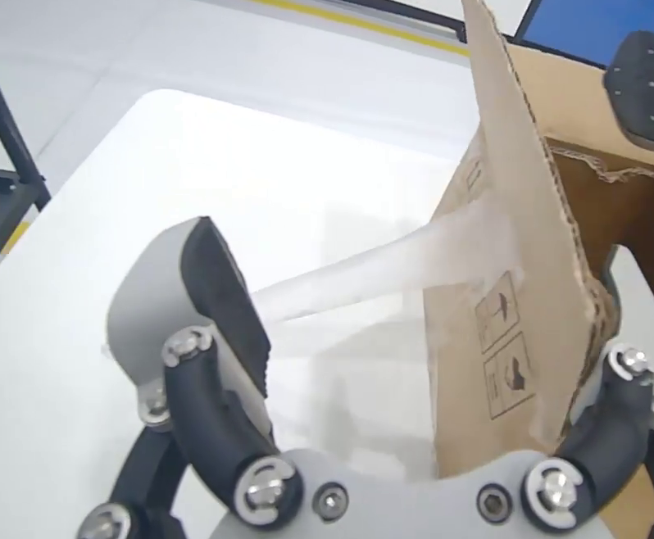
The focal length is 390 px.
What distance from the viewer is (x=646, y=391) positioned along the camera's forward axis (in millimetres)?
69

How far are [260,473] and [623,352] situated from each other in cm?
7.5

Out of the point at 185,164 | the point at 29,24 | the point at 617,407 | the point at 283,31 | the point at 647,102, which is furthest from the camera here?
the point at 283,31

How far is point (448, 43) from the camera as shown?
6.604 ft

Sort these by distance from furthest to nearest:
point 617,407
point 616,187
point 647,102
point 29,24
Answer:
1. point 29,24
2. point 616,187
3. point 647,102
4. point 617,407

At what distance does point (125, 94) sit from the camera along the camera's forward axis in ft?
4.514

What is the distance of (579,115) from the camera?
30.2 cm

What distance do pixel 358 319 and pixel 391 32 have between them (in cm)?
211.3

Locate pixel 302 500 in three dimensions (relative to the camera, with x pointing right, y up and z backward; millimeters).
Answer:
(-4, -36, -66)

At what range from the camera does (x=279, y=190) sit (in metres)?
0.428

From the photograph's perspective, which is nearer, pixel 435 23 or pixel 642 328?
pixel 642 328

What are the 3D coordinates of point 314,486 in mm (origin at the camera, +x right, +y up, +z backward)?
(-2, -35, -68)

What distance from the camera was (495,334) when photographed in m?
0.218

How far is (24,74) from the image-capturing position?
4.437 ft

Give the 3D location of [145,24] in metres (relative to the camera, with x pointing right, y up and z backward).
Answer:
(-0.741, 0.989, -1.624)

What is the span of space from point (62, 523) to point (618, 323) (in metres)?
0.312

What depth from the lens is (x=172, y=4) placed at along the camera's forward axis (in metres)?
1.750

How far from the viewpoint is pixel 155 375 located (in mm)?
96

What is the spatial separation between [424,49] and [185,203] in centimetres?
198.9

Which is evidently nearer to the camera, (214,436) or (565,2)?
(214,436)

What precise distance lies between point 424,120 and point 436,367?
1.487 m

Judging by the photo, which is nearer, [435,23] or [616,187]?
[616,187]

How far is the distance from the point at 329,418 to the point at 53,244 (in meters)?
0.265
